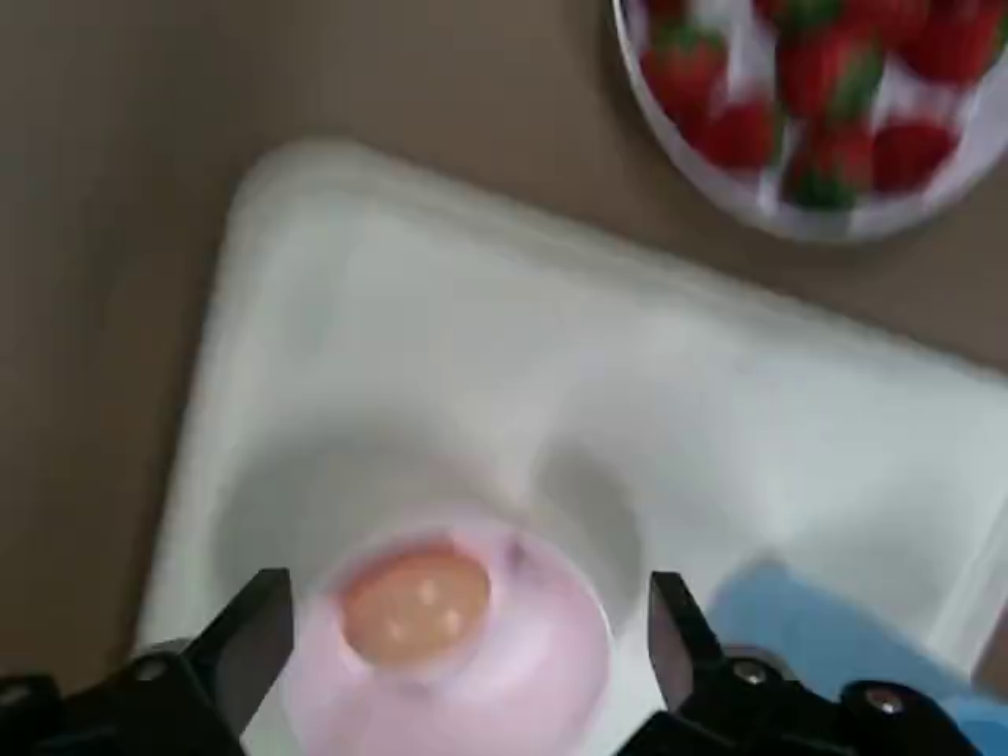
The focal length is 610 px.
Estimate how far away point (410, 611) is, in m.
0.225
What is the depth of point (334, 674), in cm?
22.2
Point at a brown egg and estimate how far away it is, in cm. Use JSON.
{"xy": [418, 602], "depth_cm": 22.6}
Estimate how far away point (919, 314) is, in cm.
26.3
